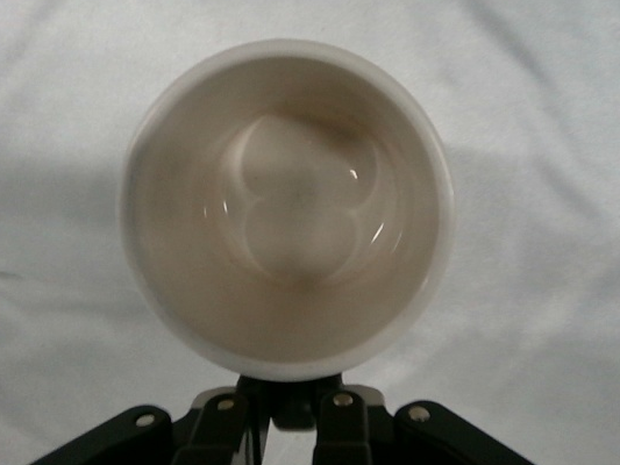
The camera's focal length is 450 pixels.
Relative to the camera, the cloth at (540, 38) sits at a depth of 24.3 centimeters.
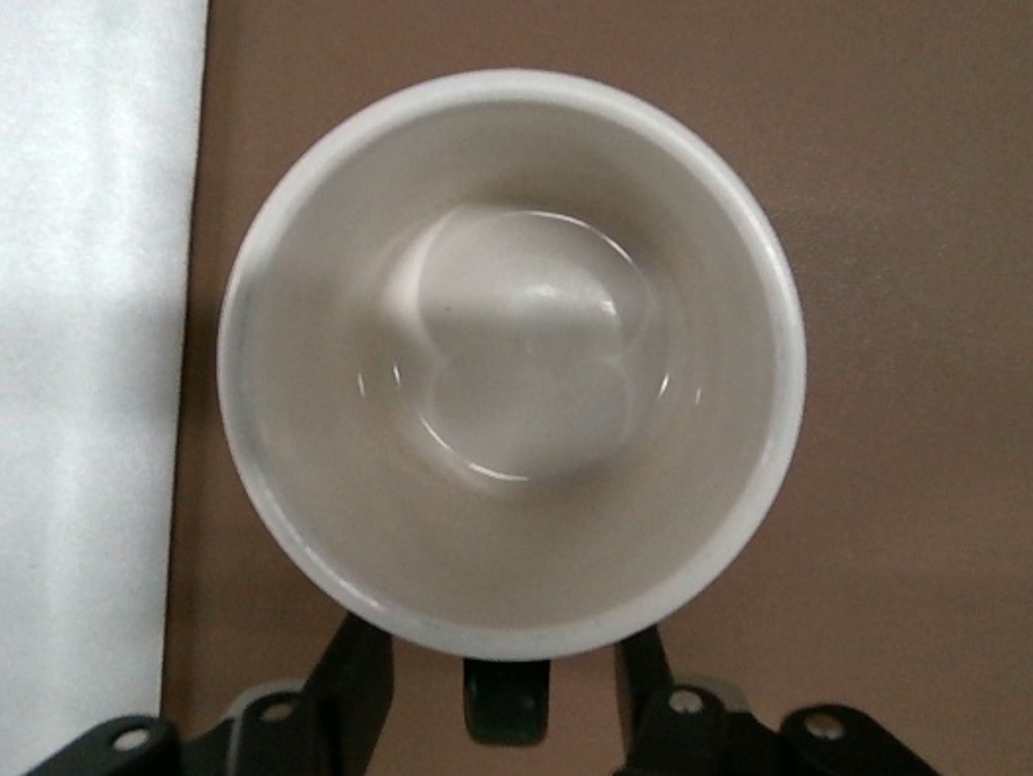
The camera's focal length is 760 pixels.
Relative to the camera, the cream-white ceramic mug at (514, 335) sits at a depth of 20.3 centimeters.
